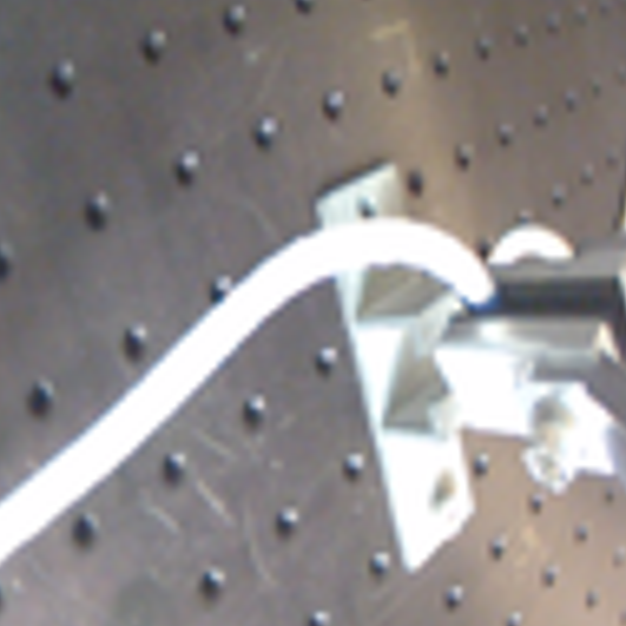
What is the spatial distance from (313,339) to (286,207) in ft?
0.090

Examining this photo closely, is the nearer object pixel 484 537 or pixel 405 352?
pixel 405 352

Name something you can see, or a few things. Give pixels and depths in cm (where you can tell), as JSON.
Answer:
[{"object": "cable", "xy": [240, 332]}, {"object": "clip", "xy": [405, 385], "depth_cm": 20.4}]

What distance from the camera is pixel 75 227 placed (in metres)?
0.153

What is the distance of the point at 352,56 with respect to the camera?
0.663 ft

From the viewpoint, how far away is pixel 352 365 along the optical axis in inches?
7.76

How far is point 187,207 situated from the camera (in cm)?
16.9

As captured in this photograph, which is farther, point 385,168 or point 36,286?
point 385,168

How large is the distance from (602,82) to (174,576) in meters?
0.240

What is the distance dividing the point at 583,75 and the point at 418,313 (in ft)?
0.505

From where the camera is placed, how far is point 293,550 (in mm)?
183

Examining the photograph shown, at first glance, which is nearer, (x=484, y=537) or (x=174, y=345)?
(x=174, y=345)

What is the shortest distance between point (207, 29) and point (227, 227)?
0.039m

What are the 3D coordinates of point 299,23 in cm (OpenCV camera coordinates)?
(-0.4, -6.1, 19.1)

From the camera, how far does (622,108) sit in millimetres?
298

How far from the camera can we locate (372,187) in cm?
19.9

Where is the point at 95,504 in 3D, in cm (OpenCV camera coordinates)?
(-5.0, 3.2, 15.2)

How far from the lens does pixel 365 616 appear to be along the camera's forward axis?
0.197 meters
